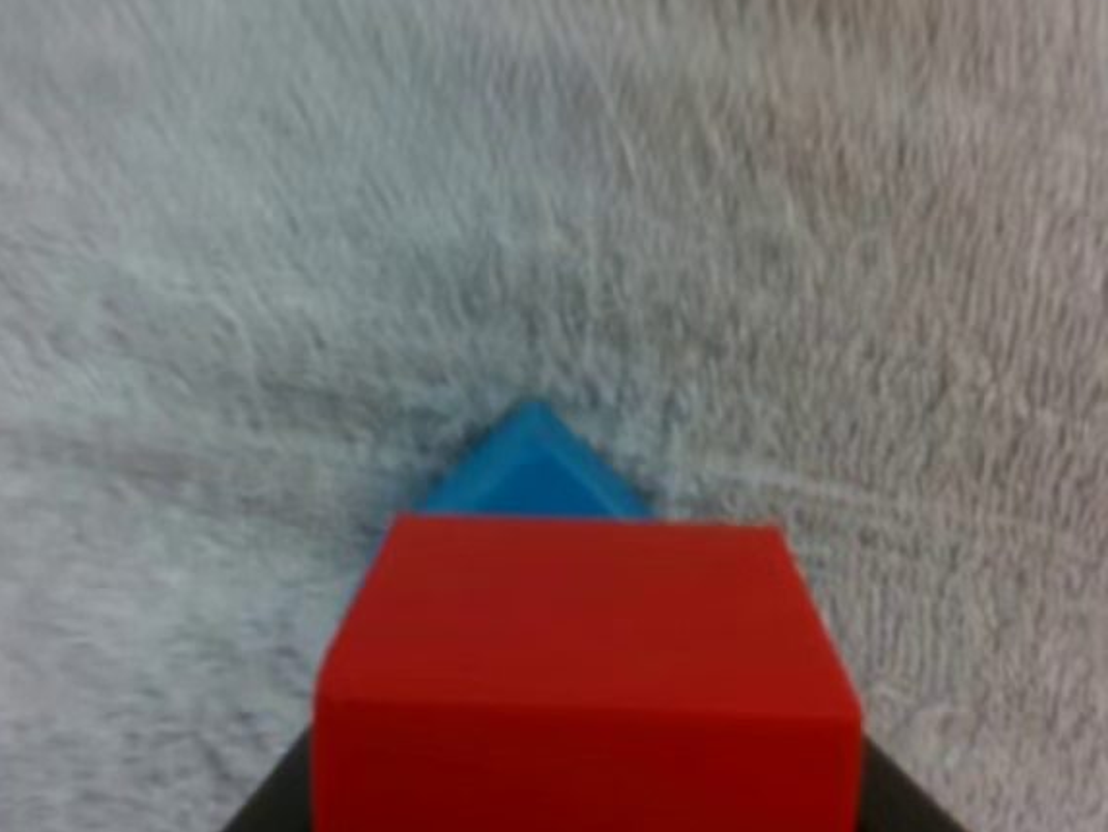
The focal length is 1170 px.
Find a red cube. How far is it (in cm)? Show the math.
Position in the image: (586, 714)
Edges: (316, 707), (859, 707)
Span in the image = 859 − 316 = 543 px
Real span ≈ 3.7 cm
Distance from the camera = focal length × real span / span in the image = 1170 × 3.7 / 543 = 8.0 cm
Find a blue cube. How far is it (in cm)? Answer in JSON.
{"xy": [534, 476], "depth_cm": 17.1}
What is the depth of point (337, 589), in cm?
20.2
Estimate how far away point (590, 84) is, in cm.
18.2
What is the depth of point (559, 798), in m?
0.08
